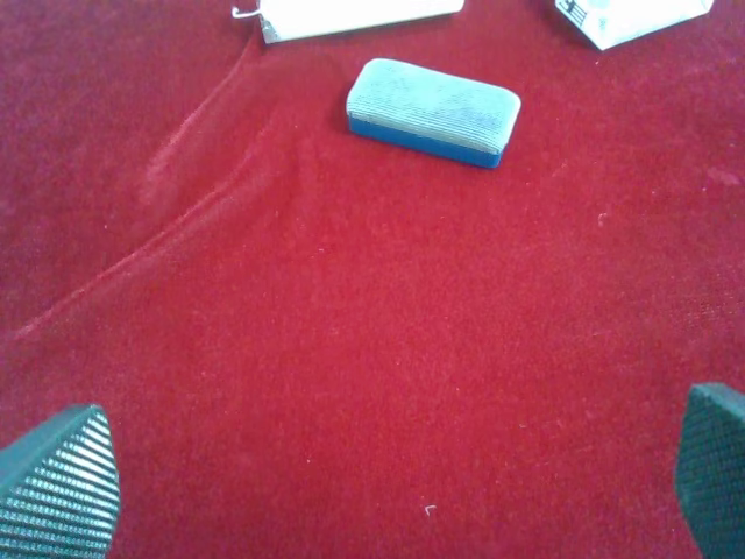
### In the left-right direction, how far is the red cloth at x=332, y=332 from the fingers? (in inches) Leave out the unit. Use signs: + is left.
1.0

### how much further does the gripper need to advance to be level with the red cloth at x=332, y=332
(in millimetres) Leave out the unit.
261

